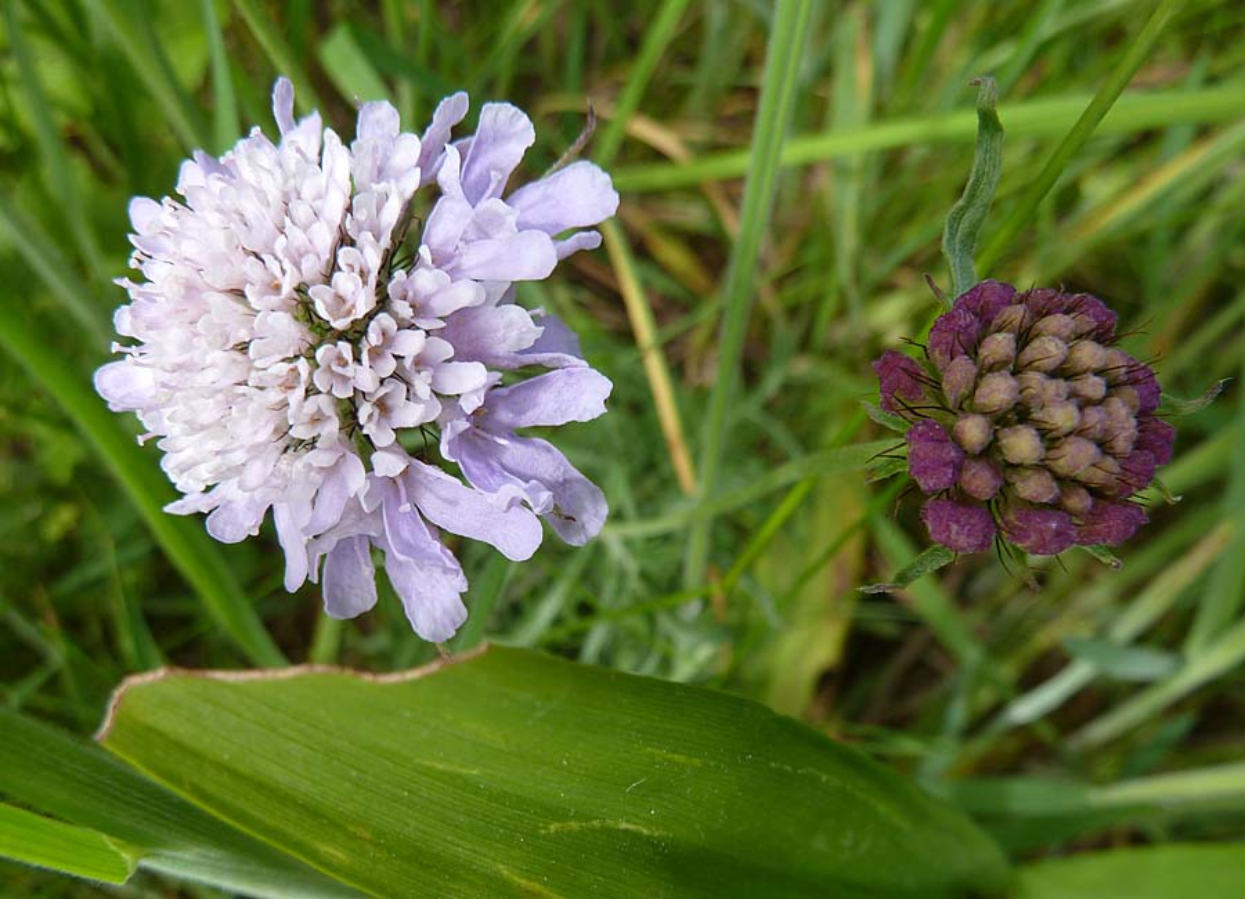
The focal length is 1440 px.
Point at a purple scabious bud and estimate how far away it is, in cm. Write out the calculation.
Pixel: (1029, 422)
Opposite edges: (935, 322), (1132, 533)
Size in pixels = √((1132 − 935)² + (533 − 322)²) = 289 px
Real size ≈ 1.8 cm
Distance from the camera = focal length × real size / size in pixels = 1440 × 1.8 / 289 = 9.0 cm
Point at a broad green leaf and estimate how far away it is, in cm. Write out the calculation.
Pixel: (545, 786)
Opposite edges: (103, 737), (995, 848)
Size in pixels = √((995 − 103)² + (848 − 737)²) = 899 px
Real size ≈ 6.1 cm
Distance from the camera = focal length × real size / size in pixels = 1440 × 6.1 / 899 = 9.8 cm
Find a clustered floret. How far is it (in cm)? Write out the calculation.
Pixel: (365, 349)
Opposite edges: (274, 91), (465, 614)
Size in pixels = √((465 − 274)² + (614 − 91)²) = 557 px
Real size ≈ 3.6 cm
Distance from the camera = focal length × real size / size in pixels = 1440 × 3.6 / 557 = 9.3 cm
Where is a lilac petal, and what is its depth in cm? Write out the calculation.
Pixel: (538, 483)
Opposite edges: (461, 440), (603, 522)
Size in pixels = √((603 − 461)² + (522 − 440)²) = 164 px
Real size ≈ 1.1 cm
Distance from the camera = focal length × real size / size in pixels = 1440 × 1.1 / 164 = 9.7 cm
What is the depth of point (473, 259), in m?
0.09
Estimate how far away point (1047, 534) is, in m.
0.09
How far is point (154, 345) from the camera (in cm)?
9.3
